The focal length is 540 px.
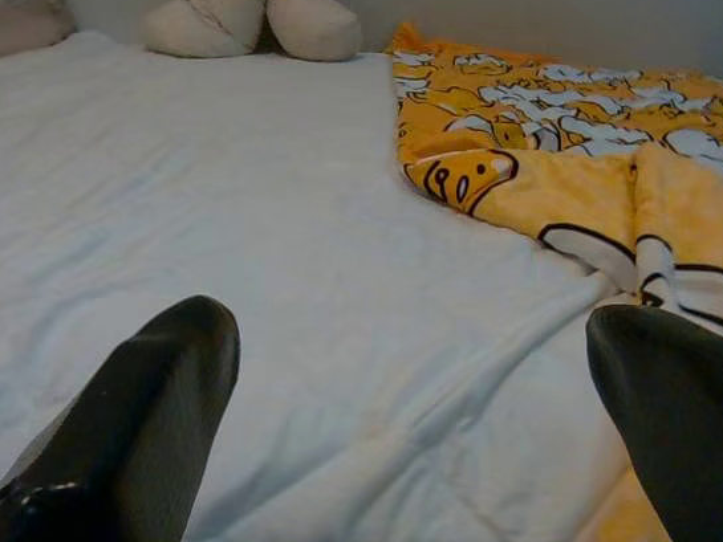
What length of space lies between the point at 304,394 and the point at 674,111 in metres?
0.867

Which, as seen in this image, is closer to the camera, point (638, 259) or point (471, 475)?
point (471, 475)

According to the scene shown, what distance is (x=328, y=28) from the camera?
3.664 feet

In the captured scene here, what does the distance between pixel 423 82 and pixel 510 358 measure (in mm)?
747

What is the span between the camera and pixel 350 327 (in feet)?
1.170

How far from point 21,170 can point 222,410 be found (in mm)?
590

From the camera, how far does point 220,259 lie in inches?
16.73

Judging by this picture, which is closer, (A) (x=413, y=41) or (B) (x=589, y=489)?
(B) (x=589, y=489)

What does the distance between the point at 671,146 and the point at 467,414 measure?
1.922 ft

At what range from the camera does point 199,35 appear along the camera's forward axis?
1116 mm

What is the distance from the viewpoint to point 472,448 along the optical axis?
0.299m

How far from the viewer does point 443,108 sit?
80.6 cm

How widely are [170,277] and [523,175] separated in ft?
1.091

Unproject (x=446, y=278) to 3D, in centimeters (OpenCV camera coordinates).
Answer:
(6.5, 0.6, 40.8)

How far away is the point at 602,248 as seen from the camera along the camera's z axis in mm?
414

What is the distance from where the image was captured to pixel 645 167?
1.527 feet

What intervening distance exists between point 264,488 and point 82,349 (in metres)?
0.150

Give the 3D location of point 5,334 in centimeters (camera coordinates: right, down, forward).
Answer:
(-22.5, 4.0, 34.2)

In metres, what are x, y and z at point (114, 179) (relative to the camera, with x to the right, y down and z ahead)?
(-0.254, -0.094, 0.557)

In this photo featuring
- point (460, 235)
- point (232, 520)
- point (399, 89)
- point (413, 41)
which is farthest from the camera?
point (413, 41)

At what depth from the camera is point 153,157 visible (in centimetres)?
61.7

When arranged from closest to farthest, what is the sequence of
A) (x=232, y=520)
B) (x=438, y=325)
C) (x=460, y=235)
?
1. (x=232, y=520)
2. (x=438, y=325)
3. (x=460, y=235)

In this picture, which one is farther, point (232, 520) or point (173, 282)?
point (173, 282)
